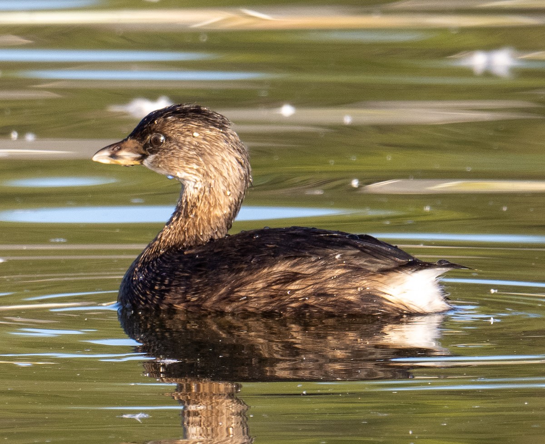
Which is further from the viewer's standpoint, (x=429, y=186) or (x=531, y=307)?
(x=429, y=186)

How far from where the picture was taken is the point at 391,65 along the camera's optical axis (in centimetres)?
1411

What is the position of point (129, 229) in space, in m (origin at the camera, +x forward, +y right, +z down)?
(9.34, -1.03, 0.06)

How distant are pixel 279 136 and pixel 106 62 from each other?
3.46m

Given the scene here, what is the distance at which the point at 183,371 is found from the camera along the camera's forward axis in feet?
19.3

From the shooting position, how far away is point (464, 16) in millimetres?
15727

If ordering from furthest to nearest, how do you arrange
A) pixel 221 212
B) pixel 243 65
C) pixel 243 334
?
1. pixel 243 65
2. pixel 221 212
3. pixel 243 334

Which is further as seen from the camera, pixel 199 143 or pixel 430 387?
pixel 199 143

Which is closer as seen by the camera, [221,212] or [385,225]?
[221,212]

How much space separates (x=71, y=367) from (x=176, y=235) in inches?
83.3

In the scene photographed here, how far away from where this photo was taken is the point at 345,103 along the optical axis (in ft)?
42.5

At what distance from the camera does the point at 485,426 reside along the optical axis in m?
4.98

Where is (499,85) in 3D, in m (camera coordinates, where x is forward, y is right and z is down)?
(13.42, 2.35, -1.41)

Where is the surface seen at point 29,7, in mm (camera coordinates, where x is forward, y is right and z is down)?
(16234, -3046, -2685)

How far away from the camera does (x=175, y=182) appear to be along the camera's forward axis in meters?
11.1

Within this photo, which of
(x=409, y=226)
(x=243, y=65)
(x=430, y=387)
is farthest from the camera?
(x=243, y=65)

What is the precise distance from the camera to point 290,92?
13.2 meters

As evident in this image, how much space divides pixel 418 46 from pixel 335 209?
5.49 metres

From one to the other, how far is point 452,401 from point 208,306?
2108 millimetres

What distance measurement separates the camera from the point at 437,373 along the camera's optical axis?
18.6ft

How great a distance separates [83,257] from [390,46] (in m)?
7.12

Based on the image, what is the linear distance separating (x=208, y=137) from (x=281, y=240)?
1127 millimetres

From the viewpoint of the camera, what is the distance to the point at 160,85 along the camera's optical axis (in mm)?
13484
